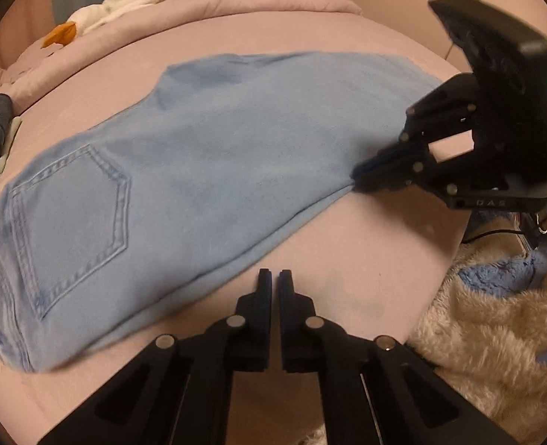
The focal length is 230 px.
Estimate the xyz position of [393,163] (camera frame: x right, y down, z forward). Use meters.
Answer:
(0.072, -0.035, 0.120)

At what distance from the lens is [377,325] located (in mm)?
113

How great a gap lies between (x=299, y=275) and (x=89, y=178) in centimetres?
16.8

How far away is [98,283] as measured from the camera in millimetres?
101

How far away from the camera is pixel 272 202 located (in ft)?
0.468

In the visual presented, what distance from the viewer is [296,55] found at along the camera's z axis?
0.241 meters

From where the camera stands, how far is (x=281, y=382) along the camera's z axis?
0.097 meters

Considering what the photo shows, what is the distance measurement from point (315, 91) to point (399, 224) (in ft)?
0.525

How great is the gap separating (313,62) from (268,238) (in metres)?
0.247

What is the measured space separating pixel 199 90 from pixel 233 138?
0.258ft

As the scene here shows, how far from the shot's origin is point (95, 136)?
0.150m

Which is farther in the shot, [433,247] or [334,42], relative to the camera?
[334,42]

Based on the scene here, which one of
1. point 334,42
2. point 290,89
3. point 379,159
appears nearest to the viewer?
point 379,159

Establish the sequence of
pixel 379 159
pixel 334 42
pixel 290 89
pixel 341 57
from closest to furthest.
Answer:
1. pixel 379 159
2. pixel 290 89
3. pixel 341 57
4. pixel 334 42

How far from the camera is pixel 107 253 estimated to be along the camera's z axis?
0.110m

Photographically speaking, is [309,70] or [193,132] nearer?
[193,132]

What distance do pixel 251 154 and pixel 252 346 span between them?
5.04 inches

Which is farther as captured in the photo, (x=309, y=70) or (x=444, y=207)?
(x=309, y=70)

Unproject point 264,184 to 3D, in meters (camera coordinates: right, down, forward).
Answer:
(-0.006, -0.025, 0.148)

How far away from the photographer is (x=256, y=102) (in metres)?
0.186

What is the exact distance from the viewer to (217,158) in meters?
0.153

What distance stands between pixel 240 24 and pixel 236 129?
16.17 inches

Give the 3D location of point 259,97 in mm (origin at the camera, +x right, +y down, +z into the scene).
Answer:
(-13, -116, 190)
